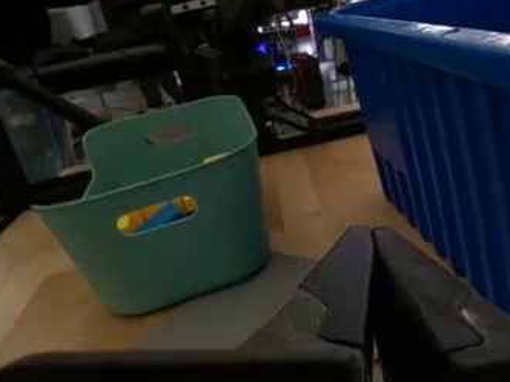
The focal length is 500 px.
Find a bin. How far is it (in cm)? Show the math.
Position in the image: (162, 264)
Opposite edges: (60, 241), (258, 175)
Apparent size = √((258 − 60)² + (241 − 175)²) = 209 px
True size ≈ 16.0 cm
Distance = focal length × true size ÷ apparent size = 500 × 16.0 ÷ 209 = 38.3 cm
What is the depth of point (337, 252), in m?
0.091
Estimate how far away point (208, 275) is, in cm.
42.1
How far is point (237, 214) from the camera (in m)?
0.412
